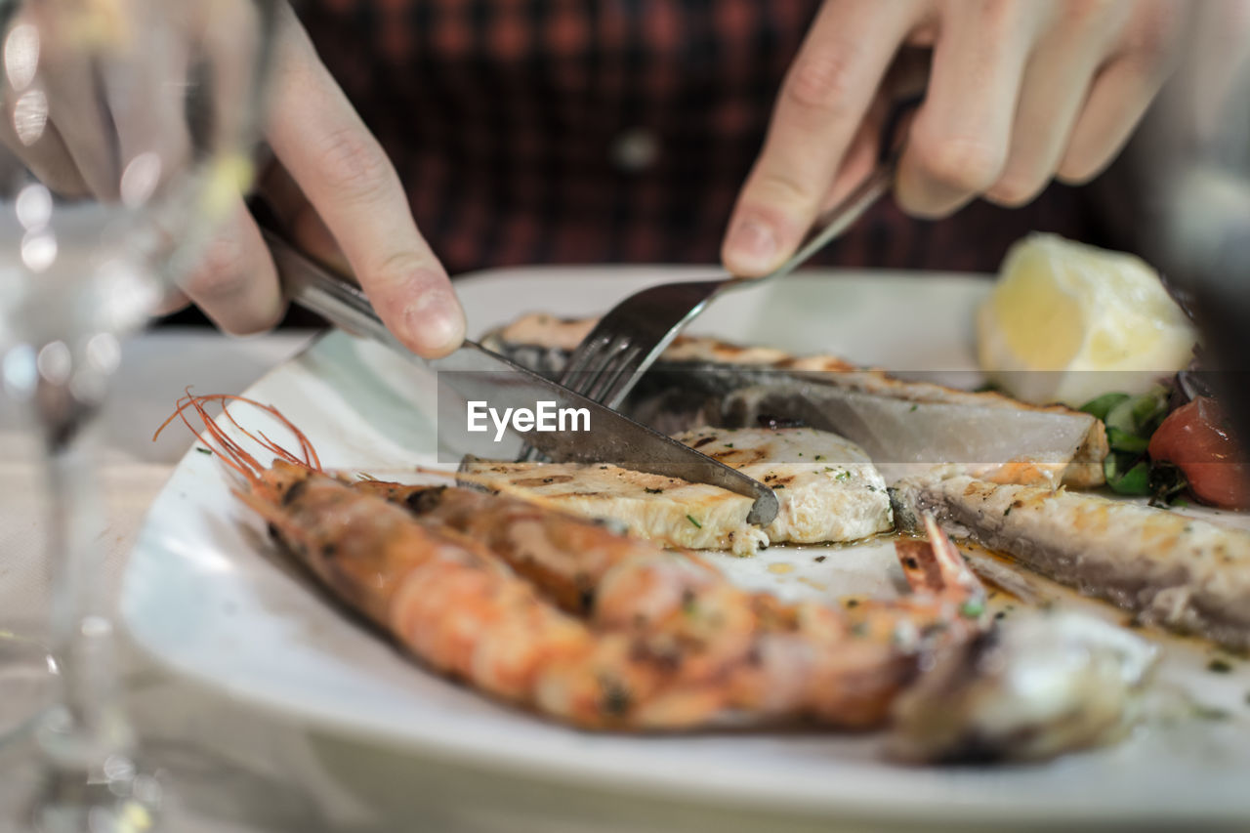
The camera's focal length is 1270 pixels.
The glass stem near (75, 603) is it farther from camera than the grilled fish fillet near (838, 404)? Reply YES or NO.

NO

Camera distance of the lemon wedge near (1079, 324)? Tell me briefly.

Roughly 35.8 cm from the viewpoint.

Any idea how far the fork near (687, 301) is from the lemon wedge near (1079, 324)? Answer in a sentence.

I'd say 11.2 cm.

What's the distance from my viewpoint to the fork near (687, 301)? Tell me briefly.

Roughly 34.5 cm.

